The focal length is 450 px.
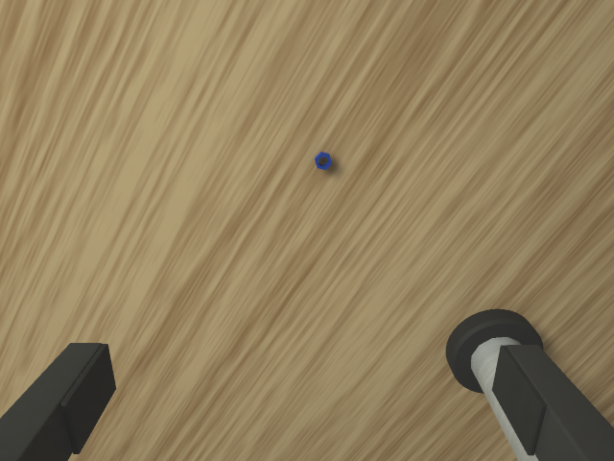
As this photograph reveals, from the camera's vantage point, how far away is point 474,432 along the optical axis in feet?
1.638

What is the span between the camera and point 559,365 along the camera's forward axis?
0.465 metres

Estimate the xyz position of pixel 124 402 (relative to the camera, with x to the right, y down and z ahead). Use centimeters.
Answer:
(-19.3, 18.2, 47.5)

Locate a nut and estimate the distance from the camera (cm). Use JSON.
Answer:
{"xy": [324, 165], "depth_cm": 37.5}

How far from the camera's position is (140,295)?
1.394 ft

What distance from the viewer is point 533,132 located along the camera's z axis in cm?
37.1

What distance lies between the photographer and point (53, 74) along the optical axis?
348mm

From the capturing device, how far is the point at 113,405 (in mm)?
476

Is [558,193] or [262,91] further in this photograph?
[558,193]

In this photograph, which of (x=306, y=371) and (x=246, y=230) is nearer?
(x=246, y=230)

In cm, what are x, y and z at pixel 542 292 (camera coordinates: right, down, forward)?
(22.6, 5.9, 43.1)

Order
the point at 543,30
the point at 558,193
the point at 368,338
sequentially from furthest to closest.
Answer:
1. the point at 368,338
2. the point at 558,193
3. the point at 543,30

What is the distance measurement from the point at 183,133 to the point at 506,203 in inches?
11.11

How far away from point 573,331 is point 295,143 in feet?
1.095

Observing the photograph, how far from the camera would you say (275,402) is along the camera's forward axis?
0.478 metres

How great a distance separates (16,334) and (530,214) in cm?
49.7

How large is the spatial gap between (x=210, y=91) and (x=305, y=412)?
340mm

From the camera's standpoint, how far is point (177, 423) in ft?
1.598
